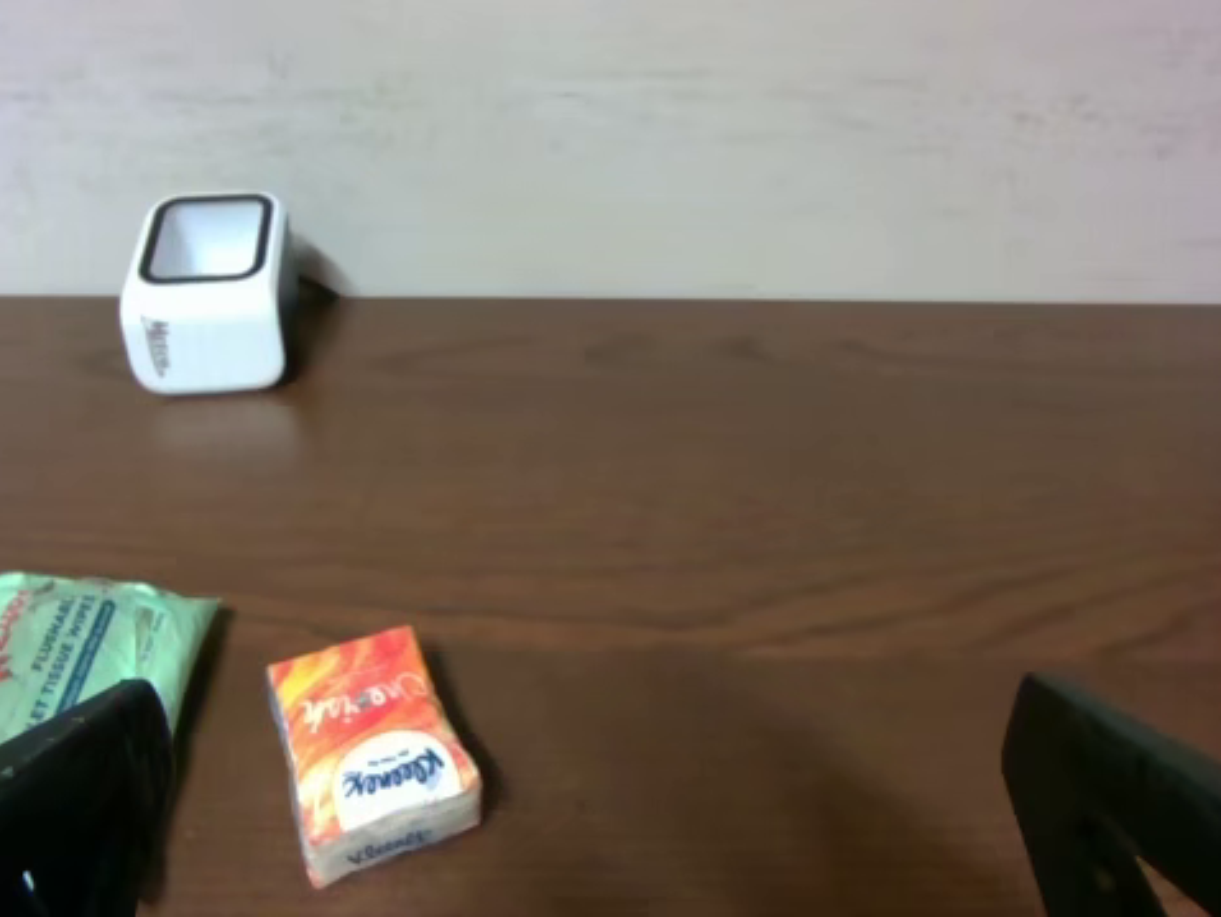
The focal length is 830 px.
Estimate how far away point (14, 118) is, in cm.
54.5
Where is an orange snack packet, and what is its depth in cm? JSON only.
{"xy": [384, 772], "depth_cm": 24.2}
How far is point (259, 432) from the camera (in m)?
0.455
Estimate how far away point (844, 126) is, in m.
0.529
